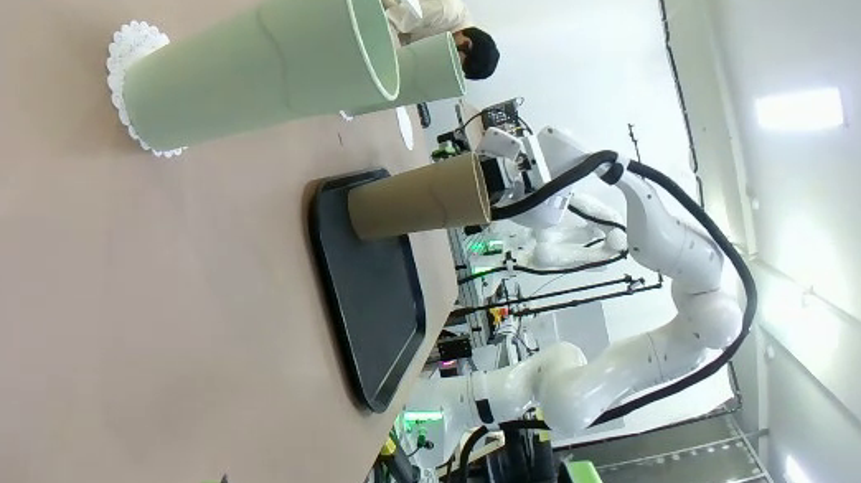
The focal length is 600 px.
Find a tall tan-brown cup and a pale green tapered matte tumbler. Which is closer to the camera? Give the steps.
Tall tan-brown cup: pixel (436, 195), depth: about 64.7 cm
Pale green tapered matte tumbler: pixel (310, 53), depth: about 28.7 cm
Comparison: 28.7 < 64.7
Closer: pale green tapered matte tumbler
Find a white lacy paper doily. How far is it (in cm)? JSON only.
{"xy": [136, 38], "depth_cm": 35.0}
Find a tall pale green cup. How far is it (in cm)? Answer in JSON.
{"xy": [432, 71], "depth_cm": 70.2}
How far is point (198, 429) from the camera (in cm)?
35.2
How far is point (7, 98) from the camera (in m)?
0.236
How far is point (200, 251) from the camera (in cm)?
39.5
